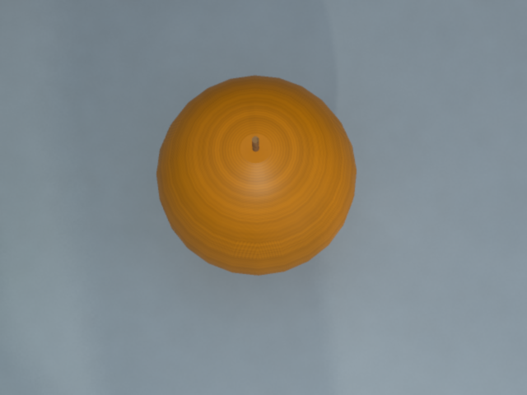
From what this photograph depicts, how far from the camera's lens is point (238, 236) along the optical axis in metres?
0.41

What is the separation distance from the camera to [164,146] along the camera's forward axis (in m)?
0.43

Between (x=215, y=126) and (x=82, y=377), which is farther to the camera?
(x=82, y=377)

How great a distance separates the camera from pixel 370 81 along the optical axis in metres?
0.49

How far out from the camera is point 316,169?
408 mm

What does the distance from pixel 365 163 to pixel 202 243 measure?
94 mm

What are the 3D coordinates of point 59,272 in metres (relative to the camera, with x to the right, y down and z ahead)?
(-0.084, 0.031, 0.465)

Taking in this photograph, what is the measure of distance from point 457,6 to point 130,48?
14.4 cm

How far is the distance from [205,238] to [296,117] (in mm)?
55

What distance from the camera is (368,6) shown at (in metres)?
0.49

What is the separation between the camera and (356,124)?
1.579 feet

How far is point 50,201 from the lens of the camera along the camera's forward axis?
1.552 feet

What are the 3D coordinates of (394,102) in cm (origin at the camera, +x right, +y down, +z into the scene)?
(5.6, -4.1, 48.4)

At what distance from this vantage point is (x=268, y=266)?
422mm

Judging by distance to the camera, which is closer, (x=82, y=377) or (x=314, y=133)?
(x=314, y=133)

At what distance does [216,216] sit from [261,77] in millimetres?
59

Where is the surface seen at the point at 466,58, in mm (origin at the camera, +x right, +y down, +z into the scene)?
(88, -60, 489)

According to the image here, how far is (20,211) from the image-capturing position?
47.2cm

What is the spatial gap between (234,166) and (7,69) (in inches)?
5.45

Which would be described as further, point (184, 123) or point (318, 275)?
point (318, 275)
